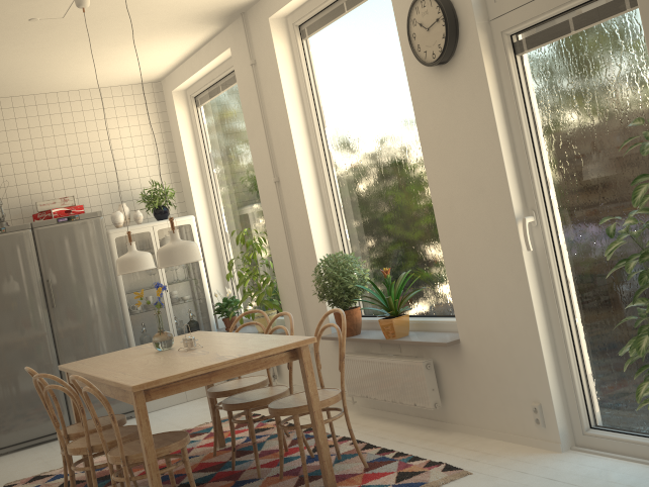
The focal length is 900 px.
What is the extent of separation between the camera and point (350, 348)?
599 cm

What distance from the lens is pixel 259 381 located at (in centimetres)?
552

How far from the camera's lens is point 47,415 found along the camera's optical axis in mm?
7331

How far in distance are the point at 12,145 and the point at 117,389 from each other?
423cm

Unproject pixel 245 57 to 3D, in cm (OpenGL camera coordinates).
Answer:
(-59, 138, -663)

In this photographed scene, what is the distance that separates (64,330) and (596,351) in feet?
15.6

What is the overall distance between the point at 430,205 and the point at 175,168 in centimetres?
392

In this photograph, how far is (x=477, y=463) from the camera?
4346 mm

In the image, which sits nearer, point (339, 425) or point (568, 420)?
point (568, 420)

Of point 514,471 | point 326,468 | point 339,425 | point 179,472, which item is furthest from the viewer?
point 339,425

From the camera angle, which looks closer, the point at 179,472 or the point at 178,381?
the point at 178,381

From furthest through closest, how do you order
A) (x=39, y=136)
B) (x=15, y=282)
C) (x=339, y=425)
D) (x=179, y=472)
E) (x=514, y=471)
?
1. (x=39, y=136)
2. (x=15, y=282)
3. (x=339, y=425)
4. (x=179, y=472)
5. (x=514, y=471)

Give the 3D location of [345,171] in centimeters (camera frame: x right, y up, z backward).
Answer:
(14, 48, -596)

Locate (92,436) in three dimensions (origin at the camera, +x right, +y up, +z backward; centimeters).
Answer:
(-122, -102, -484)

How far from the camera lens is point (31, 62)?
6769 millimetres

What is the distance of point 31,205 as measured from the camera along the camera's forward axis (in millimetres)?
7887

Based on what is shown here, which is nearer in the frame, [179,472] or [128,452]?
[128,452]

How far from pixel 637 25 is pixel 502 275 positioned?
141cm

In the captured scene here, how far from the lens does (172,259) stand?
4.42 meters

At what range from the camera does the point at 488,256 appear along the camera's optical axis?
14.6 feet

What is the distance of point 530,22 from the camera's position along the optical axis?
3.98 m

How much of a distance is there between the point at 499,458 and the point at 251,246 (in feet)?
12.4

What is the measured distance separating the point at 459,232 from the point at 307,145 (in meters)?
1.90
